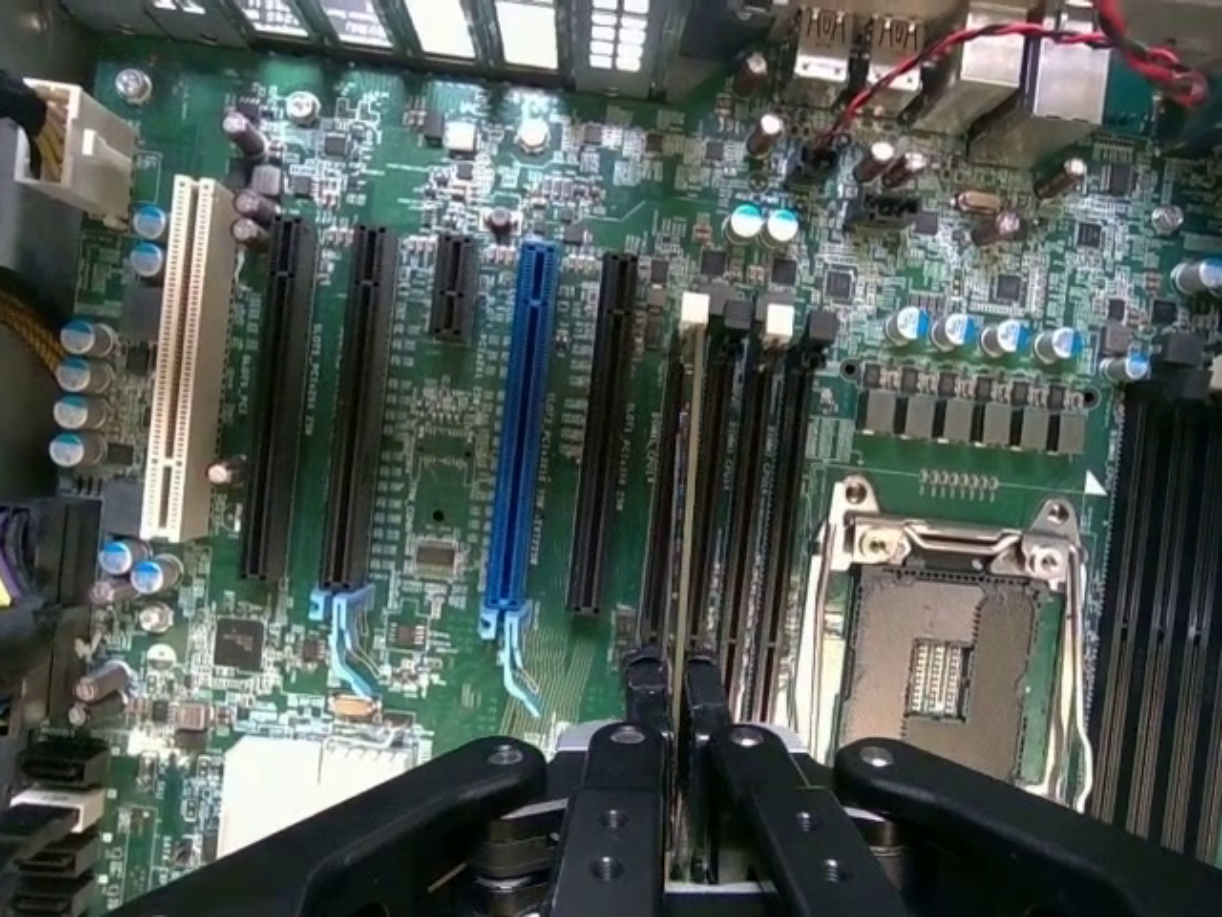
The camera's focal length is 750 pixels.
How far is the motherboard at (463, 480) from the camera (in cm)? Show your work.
Real size ≈ 27.3 cm
Opposite edges: (63, 471), (1111, 495)
Apparent size = √((1111 - 63)² + (495 - 471)²) = 1048 px
Distance from the camera = focal length × real size / apparent size = 750 × 27.3 / 1048 = 19.5 cm
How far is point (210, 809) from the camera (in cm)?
19.2
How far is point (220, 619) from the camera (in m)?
0.190
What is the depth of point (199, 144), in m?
0.187
